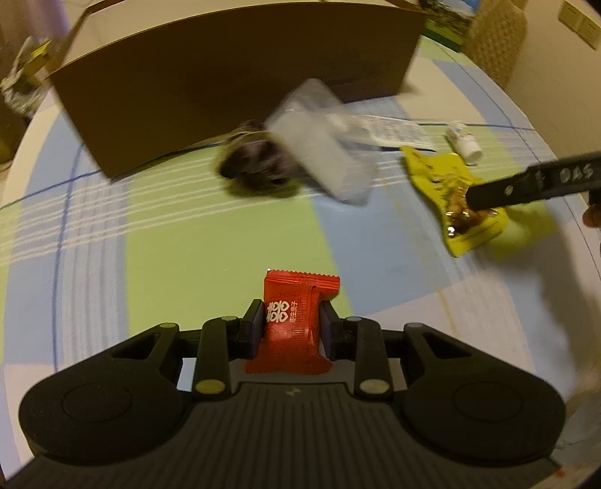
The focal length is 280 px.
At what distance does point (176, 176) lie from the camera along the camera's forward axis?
0.712ft

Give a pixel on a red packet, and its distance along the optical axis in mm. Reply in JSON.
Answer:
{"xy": [295, 324], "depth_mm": 143}

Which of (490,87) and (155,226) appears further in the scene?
(490,87)

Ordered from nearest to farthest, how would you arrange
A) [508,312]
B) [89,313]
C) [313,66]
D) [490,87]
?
[89,313]
[508,312]
[313,66]
[490,87]

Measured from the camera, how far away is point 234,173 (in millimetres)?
186

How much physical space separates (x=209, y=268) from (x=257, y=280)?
3.4 cm

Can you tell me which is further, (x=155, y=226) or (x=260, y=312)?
(x=155, y=226)

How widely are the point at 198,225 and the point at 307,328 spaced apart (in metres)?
0.111

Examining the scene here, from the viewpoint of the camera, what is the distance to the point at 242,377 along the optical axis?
0.149 meters

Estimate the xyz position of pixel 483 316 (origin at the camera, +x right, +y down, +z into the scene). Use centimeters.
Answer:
(14.7, 6.0, 17.5)

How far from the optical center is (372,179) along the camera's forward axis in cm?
22.7

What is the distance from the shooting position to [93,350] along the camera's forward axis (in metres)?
0.145

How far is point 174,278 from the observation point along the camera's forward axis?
177 mm

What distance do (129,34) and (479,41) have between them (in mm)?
876

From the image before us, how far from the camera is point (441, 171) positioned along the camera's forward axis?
23.9 centimetres

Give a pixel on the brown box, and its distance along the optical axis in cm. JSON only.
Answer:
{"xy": [233, 75], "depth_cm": 18.6}

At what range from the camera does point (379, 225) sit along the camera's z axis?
20.8cm

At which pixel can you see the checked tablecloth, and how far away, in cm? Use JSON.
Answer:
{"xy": [158, 241], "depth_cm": 18.9}

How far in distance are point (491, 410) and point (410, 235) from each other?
0.176 m

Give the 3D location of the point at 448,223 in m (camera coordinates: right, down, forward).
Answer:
(0.126, -0.012, 0.203)
